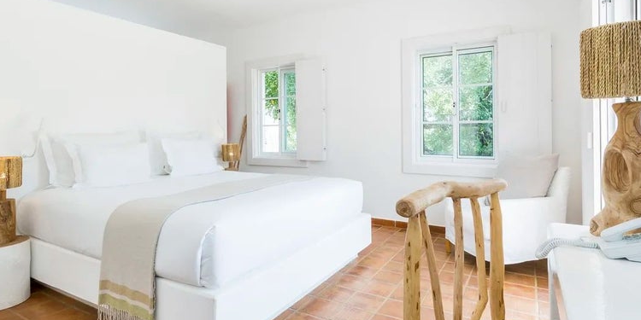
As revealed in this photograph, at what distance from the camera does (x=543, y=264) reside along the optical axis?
3.11m

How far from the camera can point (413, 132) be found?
4.10 metres

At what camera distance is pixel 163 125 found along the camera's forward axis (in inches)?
157

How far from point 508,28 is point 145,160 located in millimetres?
3694

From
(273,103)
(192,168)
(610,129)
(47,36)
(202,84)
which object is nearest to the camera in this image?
(610,129)

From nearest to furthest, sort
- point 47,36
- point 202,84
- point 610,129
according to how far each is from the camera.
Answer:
point 610,129
point 47,36
point 202,84

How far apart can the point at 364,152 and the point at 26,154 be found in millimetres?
3281

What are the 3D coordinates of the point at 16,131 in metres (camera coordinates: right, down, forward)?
(-2.34, -0.22, 2.77)

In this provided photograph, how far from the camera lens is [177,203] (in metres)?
2.04

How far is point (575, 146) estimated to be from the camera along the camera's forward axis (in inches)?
131

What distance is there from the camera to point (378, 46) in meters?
4.28

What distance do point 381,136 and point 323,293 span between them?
2.25m

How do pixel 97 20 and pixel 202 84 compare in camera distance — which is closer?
pixel 97 20

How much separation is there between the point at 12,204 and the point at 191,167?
4.81 ft

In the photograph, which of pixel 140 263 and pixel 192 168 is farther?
pixel 192 168

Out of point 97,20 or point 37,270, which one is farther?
point 97,20

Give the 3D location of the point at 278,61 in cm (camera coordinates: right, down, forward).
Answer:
(-60, -141, 506)

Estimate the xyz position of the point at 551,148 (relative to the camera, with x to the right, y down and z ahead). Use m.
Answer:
(2.19, -0.11, 3.40)

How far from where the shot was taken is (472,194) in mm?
913

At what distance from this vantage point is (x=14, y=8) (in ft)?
8.89

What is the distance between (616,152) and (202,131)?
4.10m

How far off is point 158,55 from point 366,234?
290 cm

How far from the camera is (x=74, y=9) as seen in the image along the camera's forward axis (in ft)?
10.2
